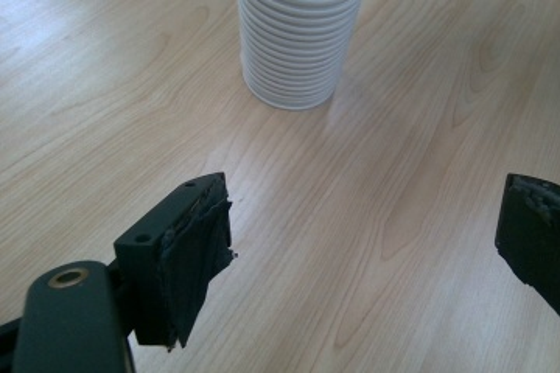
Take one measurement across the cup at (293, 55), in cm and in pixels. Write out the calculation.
Actual size ≈ 6.8 cm
Endpoints: (241, 55), (344, 55)
Apparent size = 344 − 241 = 103 px
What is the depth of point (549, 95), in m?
0.306
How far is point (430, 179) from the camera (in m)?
0.244
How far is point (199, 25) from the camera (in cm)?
26.4
